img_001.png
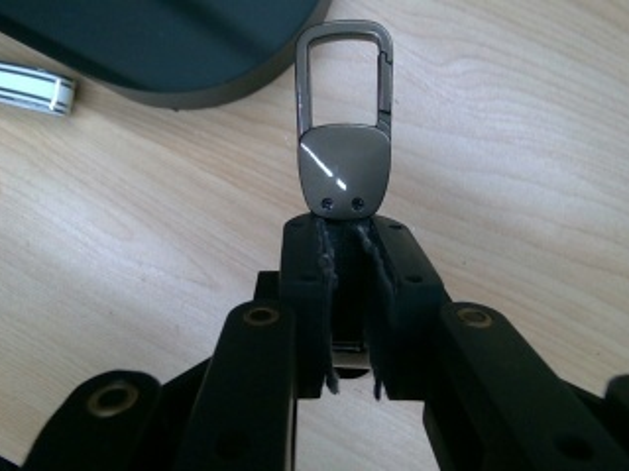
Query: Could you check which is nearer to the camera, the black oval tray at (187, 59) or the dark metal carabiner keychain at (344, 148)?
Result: The dark metal carabiner keychain sits closer.
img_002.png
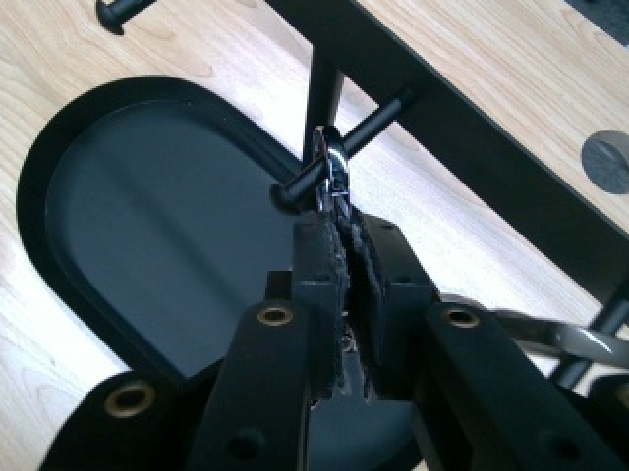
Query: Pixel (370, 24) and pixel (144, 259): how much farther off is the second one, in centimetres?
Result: The gap is 17.6 centimeters.
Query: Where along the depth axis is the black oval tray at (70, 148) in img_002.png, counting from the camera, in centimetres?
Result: Roughly 28.2 centimeters.
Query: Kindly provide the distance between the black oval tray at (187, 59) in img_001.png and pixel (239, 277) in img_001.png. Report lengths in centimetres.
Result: 11.0 centimeters
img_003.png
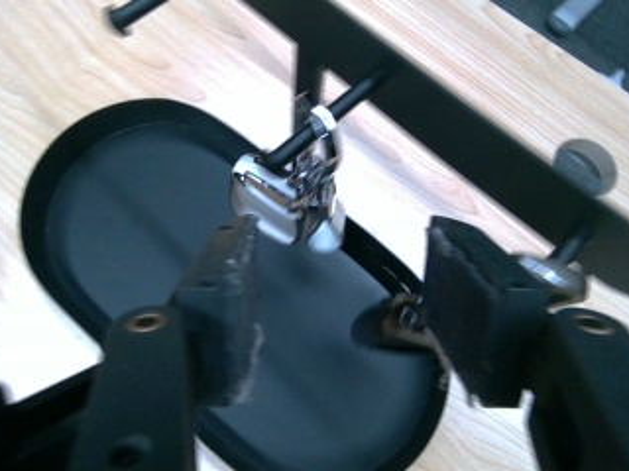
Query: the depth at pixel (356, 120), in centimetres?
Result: Pixel (356, 120) sits about 32.8 centimeters away.
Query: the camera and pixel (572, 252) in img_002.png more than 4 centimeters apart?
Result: yes
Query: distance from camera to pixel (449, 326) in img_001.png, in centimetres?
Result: 7.0 centimeters or so.
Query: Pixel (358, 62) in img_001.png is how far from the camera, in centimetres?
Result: Close to 21.0 centimeters.
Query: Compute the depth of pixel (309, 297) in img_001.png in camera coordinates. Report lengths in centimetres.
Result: Close to 7.7 centimeters.
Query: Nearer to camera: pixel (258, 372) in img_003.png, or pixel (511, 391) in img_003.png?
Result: Pixel (511, 391) in img_003.png, it seems.
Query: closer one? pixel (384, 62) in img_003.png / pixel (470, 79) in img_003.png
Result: It's pixel (384, 62) in img_003.png.
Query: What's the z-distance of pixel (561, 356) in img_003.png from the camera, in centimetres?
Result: I'd say 6.5 centimeters.
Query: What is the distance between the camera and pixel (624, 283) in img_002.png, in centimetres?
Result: Close to 9.3 centimeters.
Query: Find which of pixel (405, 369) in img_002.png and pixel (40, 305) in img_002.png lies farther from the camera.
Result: Pixel (40, 305) in img_002.png is further.
